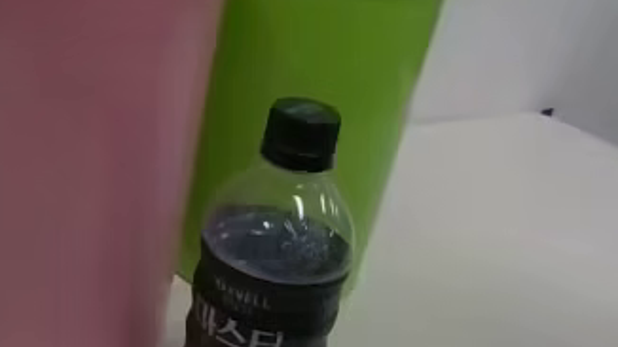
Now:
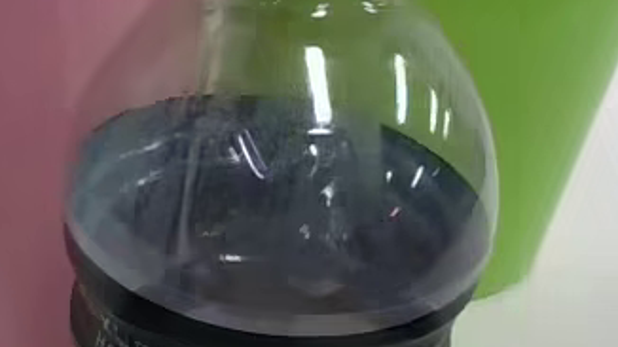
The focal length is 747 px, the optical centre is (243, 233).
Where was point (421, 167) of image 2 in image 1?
[331, 230]
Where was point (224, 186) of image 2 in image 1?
[276, 240]
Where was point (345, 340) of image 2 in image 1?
[315, 285]
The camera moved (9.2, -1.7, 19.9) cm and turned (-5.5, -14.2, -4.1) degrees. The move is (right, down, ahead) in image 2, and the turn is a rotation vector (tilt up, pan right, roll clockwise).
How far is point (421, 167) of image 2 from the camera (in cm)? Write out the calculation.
In image 1: (331, 230)
Lens distortion: small
Corrected for the turn = (331, 230) rotated by (5.5, 14.2, 4.1) degrees = (532, 169)
Parallax in x = 532 − 421 = 111 px
Pixels from centre = 532 − 243 = 289 px
Depth = (focal length × move right − pixels from centre × move ahead) / parallax = (747 × 9.2 − 289 × 19.9) / 111 = (6872.4 − 5751.1) / 111 = 1121.3 / 111 = 10.1 cm
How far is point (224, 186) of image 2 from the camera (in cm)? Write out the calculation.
In image 1: (276, 240)
Lens distortion: small
Corrected for the turn = (276, 240) rotated by (5.5, 14.2, 4.1) degrees = (470, 176)
Parallax in x = 470 − 224 = 246 px
Pixels from centre = 470 − 243 = 227 px
Depth = (focal length × move right − pixels from centre × move ahead) / parallax = (747 × 9.2 − 227 × 19.9) / 246 = (6872.4 − 4517.3) / 246 = 2355.1 / 246 = 9.6 cm
